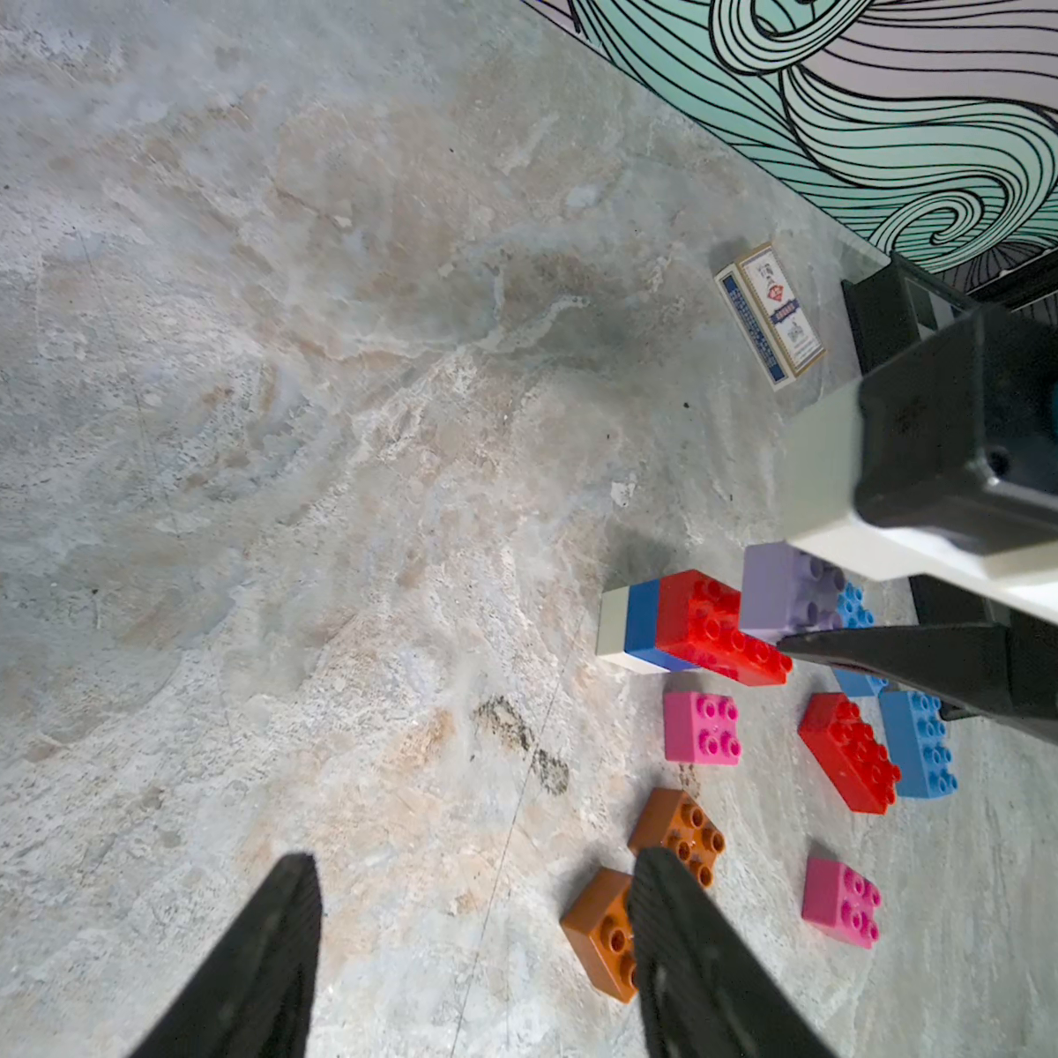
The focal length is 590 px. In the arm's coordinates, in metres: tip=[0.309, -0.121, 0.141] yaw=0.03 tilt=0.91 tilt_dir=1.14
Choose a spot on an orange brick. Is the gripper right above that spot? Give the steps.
Orange brick: at (599, 926)
Going straight down, the gripper lands at: (282, 805)
Error right in the image ≈ 0.129 m
Error up in the image ≈ -0.048 m
Image right, in the arm's axes = (cos(yaw), sin(yaw)) = (cos(0.03), sin(0.03)) = (1.000, 0.030)
Image up, in the arm's axes = (-sin(yaw), cos(yaw)) = (-0.030, 1.000)
Move = error right * image right + error up * image up = 0.129 * (1.000, 0.030) + (-0.048) * (-0.030, 1.000) = (0.130, -0.044) m
New position = tip + move = (0.309, -0.121) + (0.130, -0.044) = (0.439, -0.165) m
Distance to move = sqrt(0.130^2 + (-0.044)^2) = 0.137 m
Lined up (within 0.02 m)? 0.137 >= 0.02, so no
